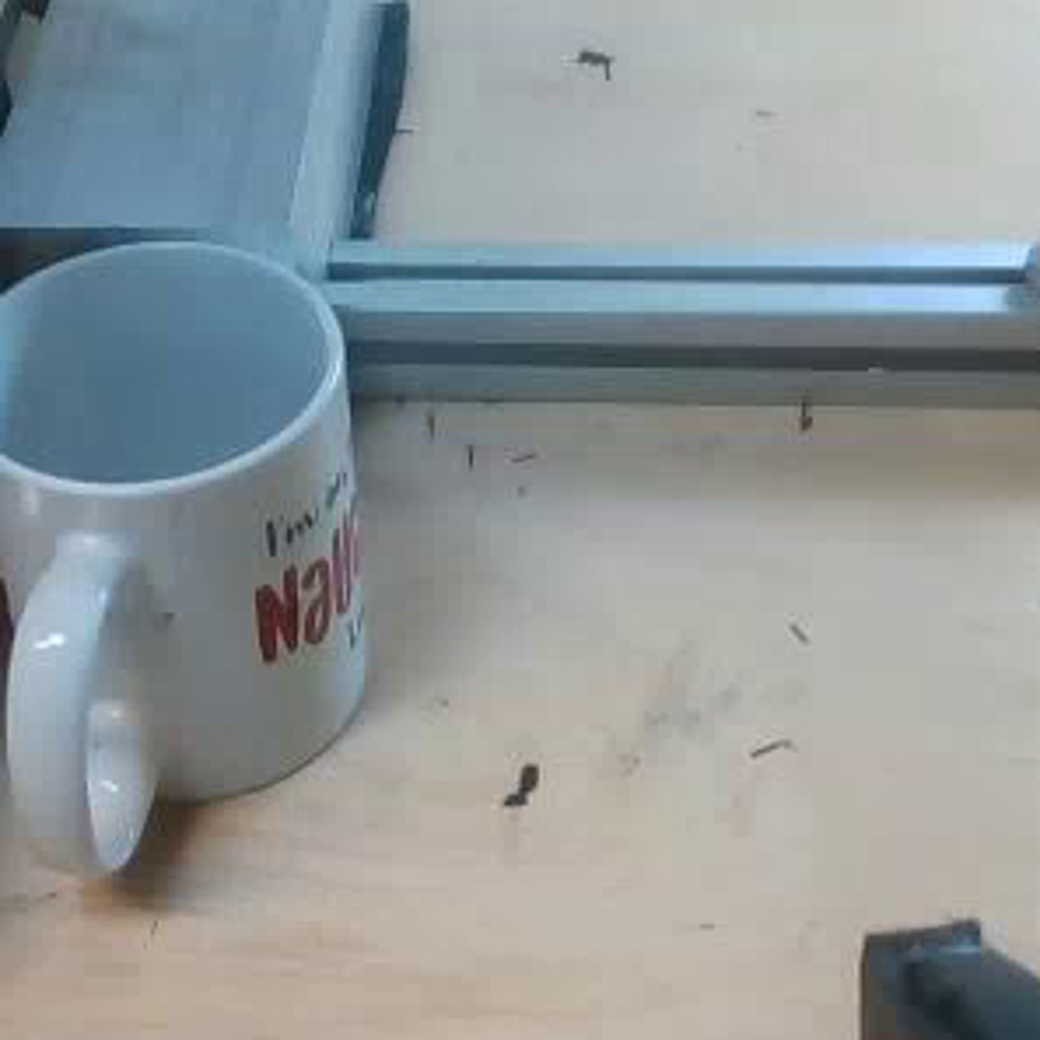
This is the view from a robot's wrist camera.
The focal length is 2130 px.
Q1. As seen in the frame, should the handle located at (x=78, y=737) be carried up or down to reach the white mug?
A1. Up

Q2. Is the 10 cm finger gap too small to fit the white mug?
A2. No

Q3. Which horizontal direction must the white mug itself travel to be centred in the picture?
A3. Right

